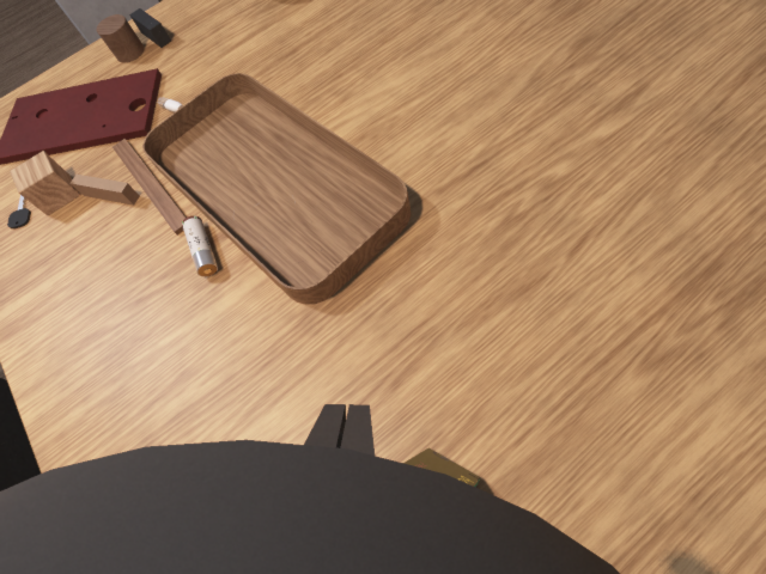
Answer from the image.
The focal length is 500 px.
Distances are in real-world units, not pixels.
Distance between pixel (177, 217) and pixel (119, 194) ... 8 cm
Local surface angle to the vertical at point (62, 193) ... 0°
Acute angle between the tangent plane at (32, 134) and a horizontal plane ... 0°
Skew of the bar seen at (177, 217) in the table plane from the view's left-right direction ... 51°
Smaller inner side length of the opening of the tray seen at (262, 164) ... 15 cm
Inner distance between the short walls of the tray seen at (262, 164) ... 32 cm
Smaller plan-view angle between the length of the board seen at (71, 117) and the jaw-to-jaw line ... 5°
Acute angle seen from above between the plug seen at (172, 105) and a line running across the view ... 31°
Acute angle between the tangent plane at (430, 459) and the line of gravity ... 22°
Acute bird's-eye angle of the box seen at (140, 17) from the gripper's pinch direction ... 45°
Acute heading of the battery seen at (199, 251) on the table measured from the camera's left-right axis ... 65°
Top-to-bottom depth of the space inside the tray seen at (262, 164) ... 3 cm
